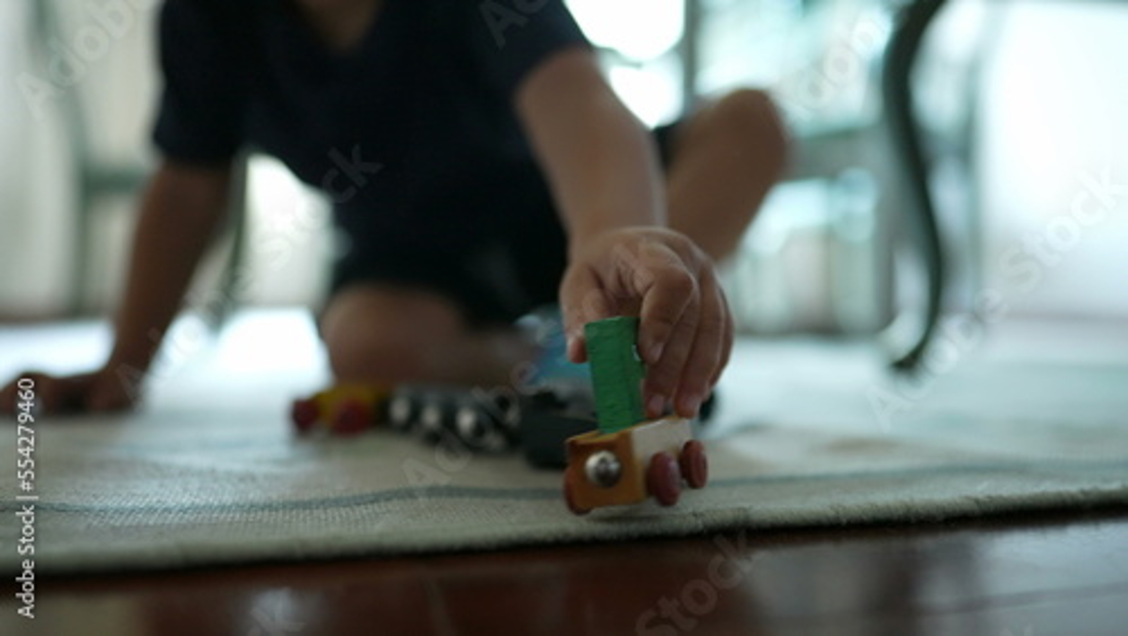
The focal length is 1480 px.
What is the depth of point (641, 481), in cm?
50.5
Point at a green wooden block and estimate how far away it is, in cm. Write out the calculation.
Pixel: (617, 373)
Edges: (610, 319), (621, 429)
Span in pixels = √((621 - 610)² + (429 - 319)²) = 111 px
Physical span ≈ 3.9 cm
Depth = focal length × physical span / span in pixels = 1480 × 3.9 / 111 = 52.0 cm
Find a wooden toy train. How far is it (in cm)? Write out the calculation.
Pixel: (628, 434)
Edges: (610, 319), (637, 501)
Span in pixels = √((637 - 610)² + (501 - 319)²) = 184 px
Physical span ≈ 6.4 cm
Depth = focal length × physical span / span in pixels = 1480 × 6.4 / 184 = 51.5 cm
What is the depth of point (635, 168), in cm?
64.7
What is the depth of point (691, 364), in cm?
53.1
